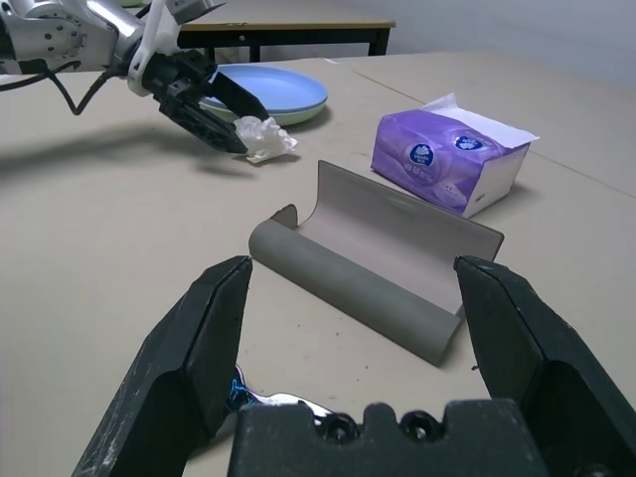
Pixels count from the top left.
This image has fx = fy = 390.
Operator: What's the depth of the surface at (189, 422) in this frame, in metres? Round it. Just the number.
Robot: 0.08
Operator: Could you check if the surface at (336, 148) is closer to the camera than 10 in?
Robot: No
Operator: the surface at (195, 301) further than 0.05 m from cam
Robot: Yes
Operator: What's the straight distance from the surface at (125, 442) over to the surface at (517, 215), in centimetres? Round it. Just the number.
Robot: 40
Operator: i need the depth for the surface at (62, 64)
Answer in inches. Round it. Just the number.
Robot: 14
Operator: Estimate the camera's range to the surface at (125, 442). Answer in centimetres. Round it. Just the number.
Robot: 6
